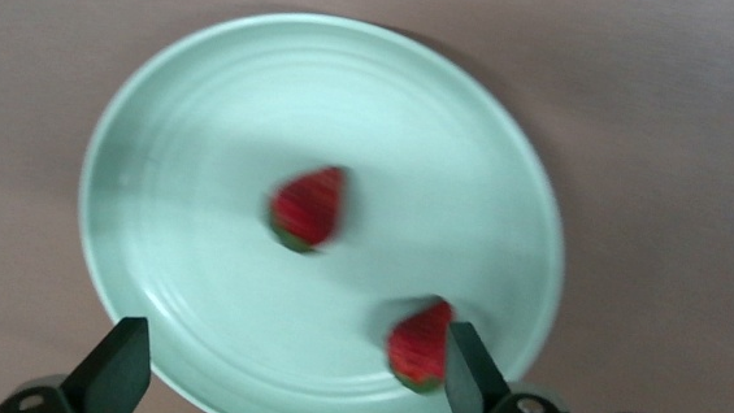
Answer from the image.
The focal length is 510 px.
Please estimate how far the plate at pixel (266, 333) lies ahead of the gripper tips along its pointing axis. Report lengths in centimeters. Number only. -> 8.0
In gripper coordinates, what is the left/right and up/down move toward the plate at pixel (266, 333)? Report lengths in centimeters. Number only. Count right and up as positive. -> -2.1, -3.0
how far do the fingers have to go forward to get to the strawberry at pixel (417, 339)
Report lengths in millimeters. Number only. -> 49
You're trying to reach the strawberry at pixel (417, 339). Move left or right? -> right
